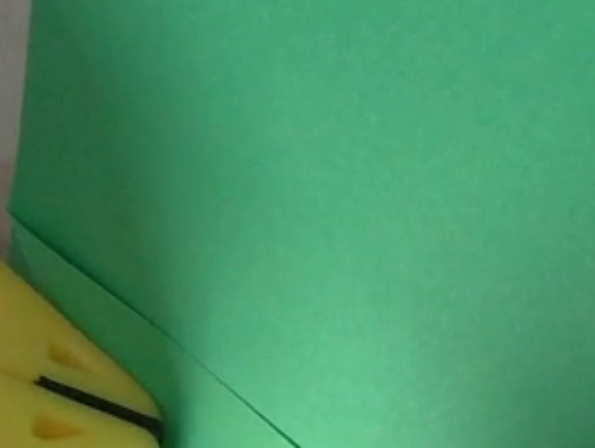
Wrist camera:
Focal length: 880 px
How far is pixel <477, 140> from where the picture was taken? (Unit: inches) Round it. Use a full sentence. In camera coordinates, pixel <477, 140> has a depth of 3 inches.
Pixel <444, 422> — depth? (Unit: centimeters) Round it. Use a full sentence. In camera coordinates, pixel <444, 422> has a depth of 8 centimeters.
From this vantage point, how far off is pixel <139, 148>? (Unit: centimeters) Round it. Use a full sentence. The z-distance from the camera to pixel <139, 148> is 11 centimeters.
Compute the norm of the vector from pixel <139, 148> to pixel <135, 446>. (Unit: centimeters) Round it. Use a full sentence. The actual distance between pixel <139, 148> and pixel <135, 446> is close to 3 centimeters.
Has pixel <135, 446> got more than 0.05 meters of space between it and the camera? yes
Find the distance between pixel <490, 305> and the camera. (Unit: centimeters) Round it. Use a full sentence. The distance between the lens and pixel <490, 305> is 8 centimeters.
